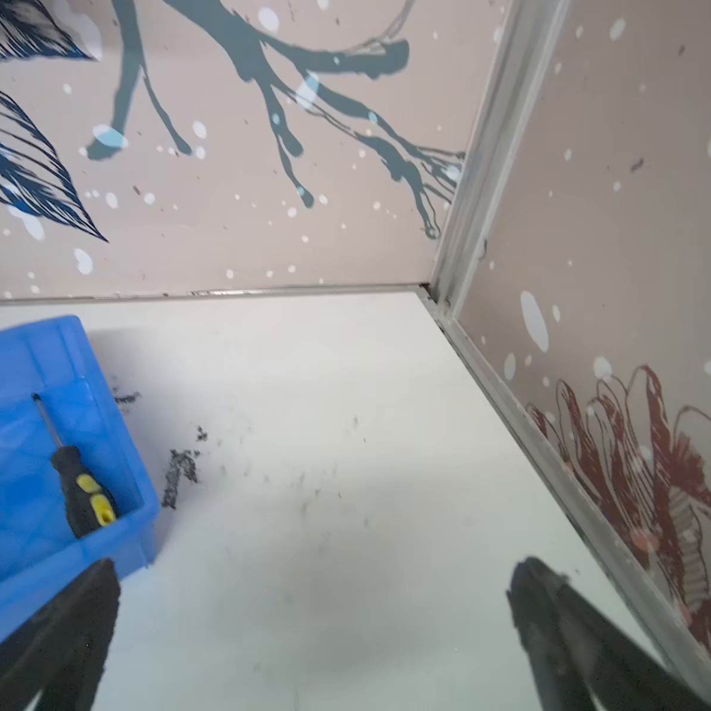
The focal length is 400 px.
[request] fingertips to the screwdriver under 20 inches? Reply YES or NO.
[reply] YES
